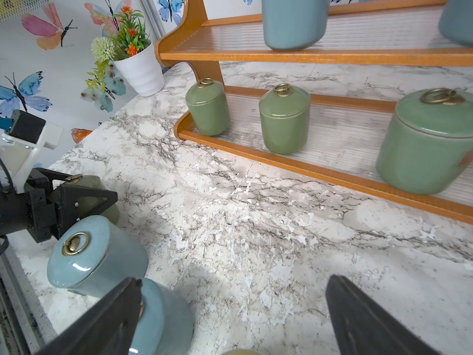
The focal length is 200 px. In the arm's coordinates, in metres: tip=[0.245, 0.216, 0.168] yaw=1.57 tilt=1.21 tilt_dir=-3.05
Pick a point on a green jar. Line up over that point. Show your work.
Green jar: at (207, 101)
Where the gripper would land: (268, 334)
Error right in the image ≈ -0.062 m
Error up in the image ≈ 0.296 m
Image right, in the arm's axes = (cos(yaw), sin(yaw)) = (cos(1.57), sin(1.57)) = (0.001, 1.000)
Image up, in the arm's axes = (-sin(yaw), cos(yaw)) = (-1.000, 0.001)
Move = error right · image right + error up · image up = -0.062 · (0.001, 1.000) + 0.296 · (-1.000, 0.001) = (-0.296, -0.062) m
Goal = tip + move = (0.245, 0.216) + (-0.296, -0.062) = (-0.051, 0.154) m
Distance to move = √((-0.296)² + (-0.062)²) = 0.302 m
Lined up before moving (within 0.02 m)? 0.302 ≥ 0.02, so no
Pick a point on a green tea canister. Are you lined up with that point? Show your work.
Green tea canister: at (285, 102)
Where the gripper would land: (268, 334)
Error right in the image ≈ 0.060 m
Error up in the image ≈ 0.230 m
Image right, in the arm's axes = (cos(yaw), sin(yaw)) = (cos(1.57), sin(1.57)) = (0.001, 1.000)
Image up, in the arm's axes = (-sin(yaw), cos(yaw)) = (-1.000, 0.001)
Move = error right · image right + error up · image up = 0.060 · (0.001, 1.000) + 0.230 · (-1.000, 0.001) = (-0.230, 0.060) m
Goal = tip + move = (0.245, 0.216) + (-0.230, 0.060) = (0.015, 0.276) m
Distance to move = √((-0.230)² + 0.060²) = 0.238 m
Lined up (within 0.02 m)? 0.238 ≥ 0.02, so no
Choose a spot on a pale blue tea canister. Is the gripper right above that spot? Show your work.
Pale blue tea canister: at (98, 255)
Where the gripper would land: (268, 334)
Error right in the image ≈ -0.171 m
Error up in the image ≈ 0.058 m
Image right, in the arm's axes = (cos(yaw), sin(yaw)) = (cos(1.57), sin(1.57)) = (0.001, 1.000)
Image up, in the arm's axes = (-sin(yaw), cos(yaw)) = (-1.000, 0.001)
Move = error right · image right + error up · image up = -0.171 · (0.001, 1.000) + 0.058 · (-1.000, 0.001) = (-0.058, -0.171) m
Goal = tip + move = (0.245, 0.216) + (-0.058, -0.171) = (0.187, 0.045) m
Distance to move = √((-0.058)² + (-0.171)²) = 0.181 m
Lined up (within 0.02 m)? 0.181 ≥ 0.02, so no
